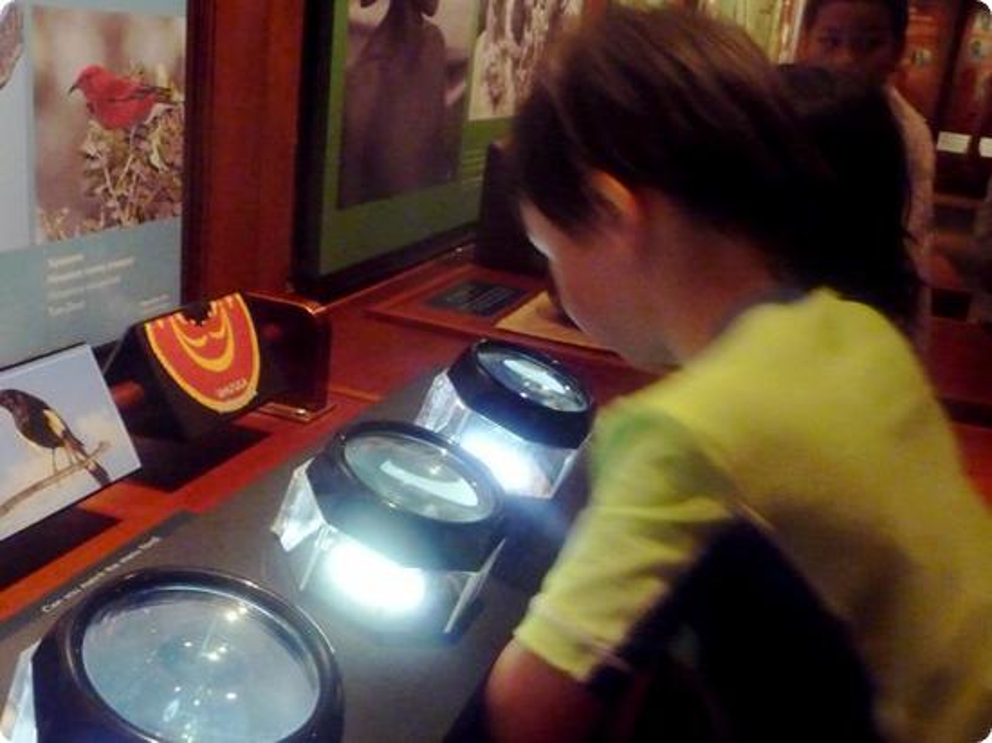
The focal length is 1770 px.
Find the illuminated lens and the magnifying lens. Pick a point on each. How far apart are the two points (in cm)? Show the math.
Illuminated lens: pixel (532, 381), depth ~ 126.5 cm
Magnifying lens: pixel (513, 413), depth ~ 119.8 cm
Difference across the image ~ 2.6 cm
Depth difference = 126.5 - 119.8 = 6.7 cm
Straight-line distance = sqrt(difference across the image**2 + depth difference**2) = sqrt(2.6**2 + 6.7**2) = 7.2 cm
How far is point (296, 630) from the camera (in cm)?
93.3
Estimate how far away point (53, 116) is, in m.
1.151
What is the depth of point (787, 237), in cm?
105.3
